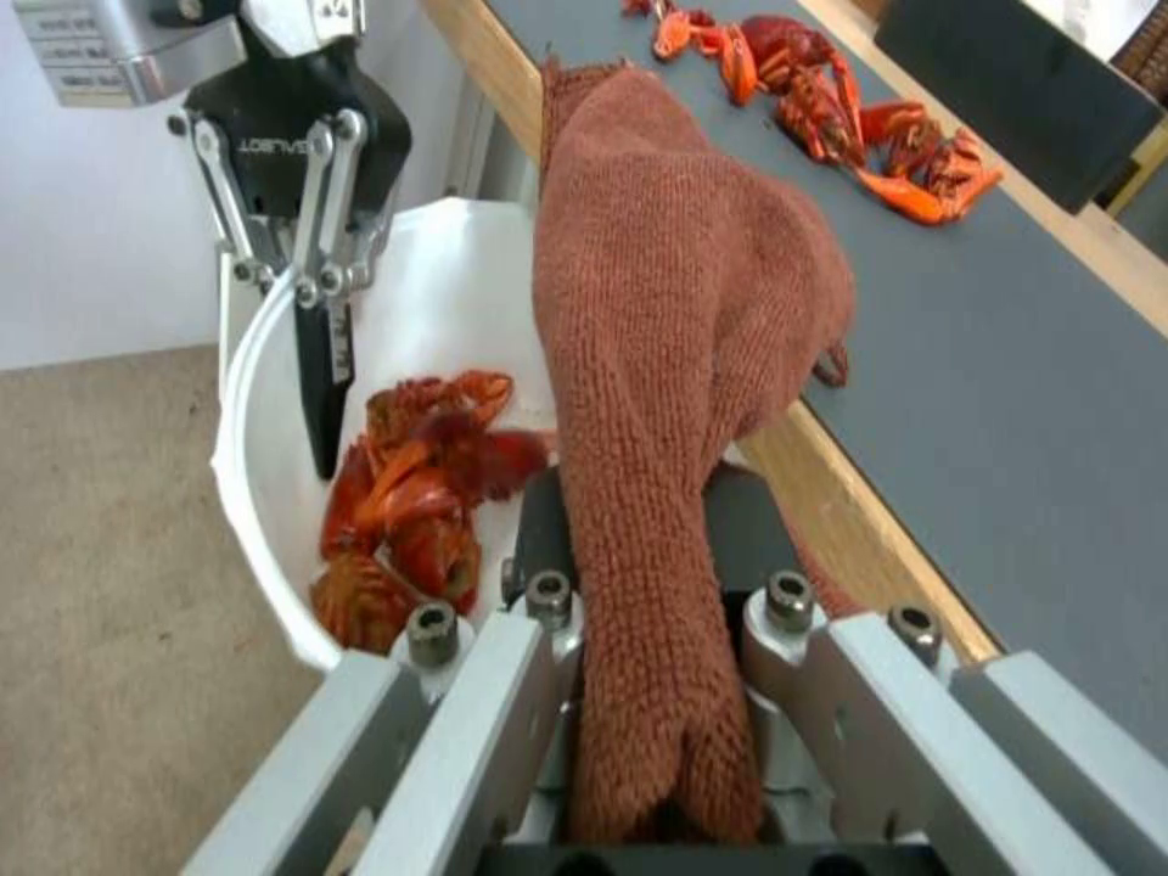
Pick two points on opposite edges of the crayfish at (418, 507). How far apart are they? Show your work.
Real size ≈ 6.5 cm
Edges: (341, 467), (475, 537)
Size in pixels = √((475 − 341)² + (537 − 467)²) = 151 px
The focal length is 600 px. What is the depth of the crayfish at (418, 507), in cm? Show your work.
Distance = focal length × real size / size in pixels = 600 × 6.5 / 151 = 25.8 cm
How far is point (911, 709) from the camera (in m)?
0.07
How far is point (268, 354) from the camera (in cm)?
22.8
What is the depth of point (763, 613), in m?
0.09
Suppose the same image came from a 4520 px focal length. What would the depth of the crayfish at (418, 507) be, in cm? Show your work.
Distance = focal length × real size / size in pixels = 4520 × 6.5 / 151 = 194.6 cm
